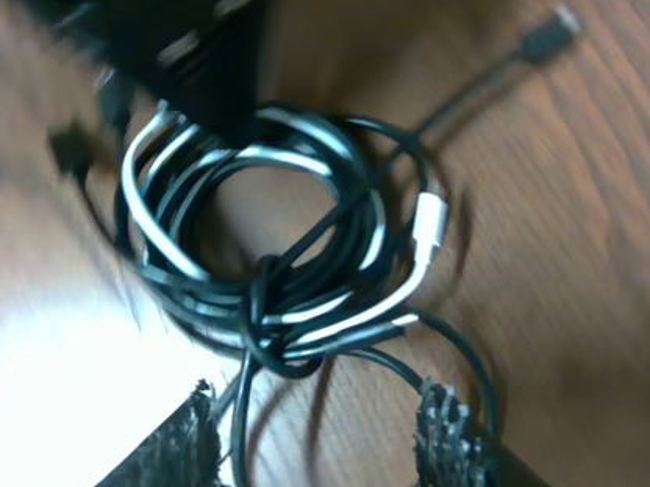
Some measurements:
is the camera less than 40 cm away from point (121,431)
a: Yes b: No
a
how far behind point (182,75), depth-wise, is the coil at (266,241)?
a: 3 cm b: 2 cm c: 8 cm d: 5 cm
c
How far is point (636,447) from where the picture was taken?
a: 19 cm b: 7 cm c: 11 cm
a
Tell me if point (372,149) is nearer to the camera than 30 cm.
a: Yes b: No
a
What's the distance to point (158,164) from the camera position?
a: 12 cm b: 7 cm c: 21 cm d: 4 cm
c
